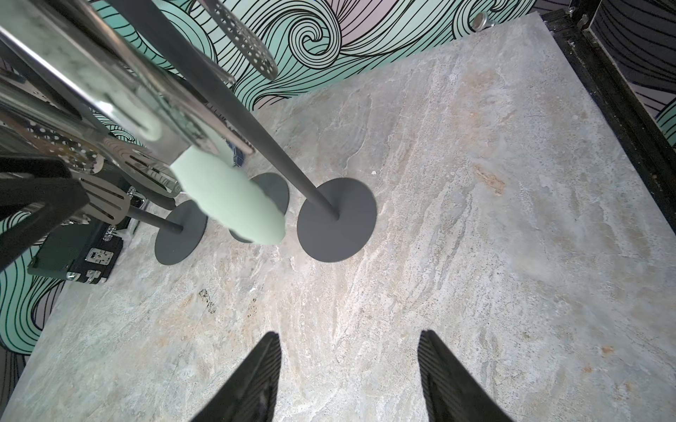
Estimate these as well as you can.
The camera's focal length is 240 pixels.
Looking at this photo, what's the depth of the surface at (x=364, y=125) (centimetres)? Around 46.2 centimetres.
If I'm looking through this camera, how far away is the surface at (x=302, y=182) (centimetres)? 30.1 centimetres, roughly.
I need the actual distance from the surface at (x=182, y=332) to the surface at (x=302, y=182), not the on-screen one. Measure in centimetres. I get 33.2 centimetres.
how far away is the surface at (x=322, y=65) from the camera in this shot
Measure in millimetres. I'd say 537 millimetres.
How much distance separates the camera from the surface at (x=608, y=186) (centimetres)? Estimated at 28.8 centimetres.
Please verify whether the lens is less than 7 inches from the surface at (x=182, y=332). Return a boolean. False
